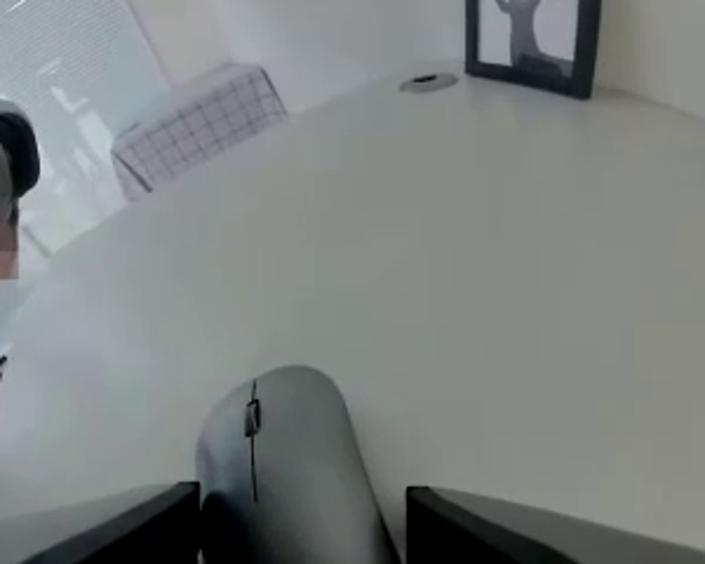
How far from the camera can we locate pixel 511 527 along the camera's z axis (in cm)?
6.0

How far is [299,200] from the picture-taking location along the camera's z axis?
10.65 inches

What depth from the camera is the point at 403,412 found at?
0.14 meters

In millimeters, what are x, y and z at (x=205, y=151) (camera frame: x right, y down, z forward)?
(-561, -524, 1292)

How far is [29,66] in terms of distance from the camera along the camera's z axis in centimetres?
128.0

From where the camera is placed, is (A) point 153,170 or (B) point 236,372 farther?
(A) point 153,170

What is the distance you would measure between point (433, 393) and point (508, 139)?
8.98 inches

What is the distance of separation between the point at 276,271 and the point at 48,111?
2248 millimetres

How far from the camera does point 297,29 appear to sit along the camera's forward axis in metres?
0.83

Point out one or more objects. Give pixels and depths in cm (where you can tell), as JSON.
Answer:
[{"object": "mouse", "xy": [294, 525], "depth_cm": 7.5}, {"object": "wheel", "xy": [252, 417]}, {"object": "white desk", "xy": [652, 309]}]

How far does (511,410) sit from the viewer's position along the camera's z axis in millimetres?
129

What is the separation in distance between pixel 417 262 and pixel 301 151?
212 millimetres

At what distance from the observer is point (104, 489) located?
0.398 feet

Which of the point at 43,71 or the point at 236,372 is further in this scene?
the point at 43,71

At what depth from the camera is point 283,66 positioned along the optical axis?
1.07 meters

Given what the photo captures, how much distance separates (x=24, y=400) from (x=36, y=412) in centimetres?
2.7

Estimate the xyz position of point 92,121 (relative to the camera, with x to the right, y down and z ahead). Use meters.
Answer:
(-1.394, -0.937, 1.591)

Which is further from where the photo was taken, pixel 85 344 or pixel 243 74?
pixel 243 74
